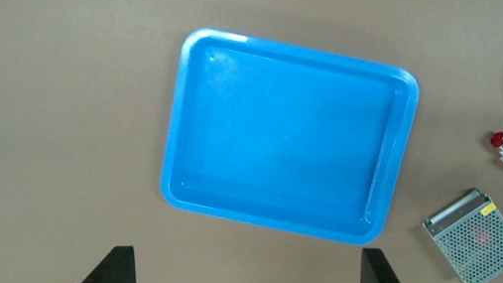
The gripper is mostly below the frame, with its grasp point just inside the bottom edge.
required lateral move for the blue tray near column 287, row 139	right
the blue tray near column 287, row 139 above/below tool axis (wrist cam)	up by 0.3 centimeters
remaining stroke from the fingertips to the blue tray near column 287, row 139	41.3 centimeters
